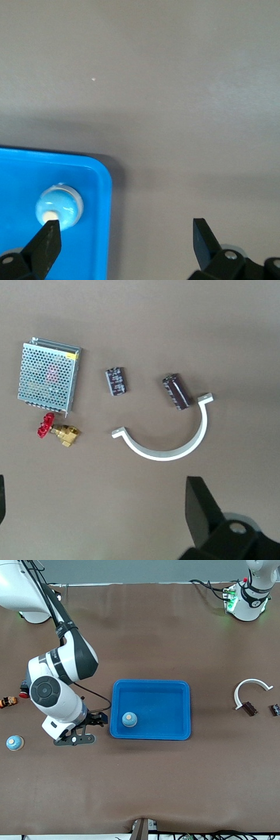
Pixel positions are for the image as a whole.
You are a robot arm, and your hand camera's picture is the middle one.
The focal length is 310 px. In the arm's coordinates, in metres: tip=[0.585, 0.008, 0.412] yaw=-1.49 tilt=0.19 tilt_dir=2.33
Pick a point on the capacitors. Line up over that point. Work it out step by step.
Capacitors: at (117, 382)
Spot straight below the gripper: (141, 365)
Error right in the picture: about -0.043 m
Error up in the picture: about -0.028 m
Picture right, in the arm's axes = (cos(yaw), sin(yaw)) = (cos(-1.49), sin(-1.49)) = (0.081, -0.997)
Picture up, in the arm's axes = (-sin(yaw), cos(yaw)) = (0.997, 0.081)
Move = error right * picture right + error up * picture up = -0.043 * (0.081, -0.997) + (-0.028) * (0.997, 0.081) = (-0.031, 0.041) m
Target = tip + move = (0.585, 0.008) + (-0.031, 0.041) = (0.554, 0.049) m
Distance to move = sqrt((-0.031)^2 + 0.041^2) = 0.051 m
Lined up already (within 0.02 m)? 0.051 >= 0.02, so no
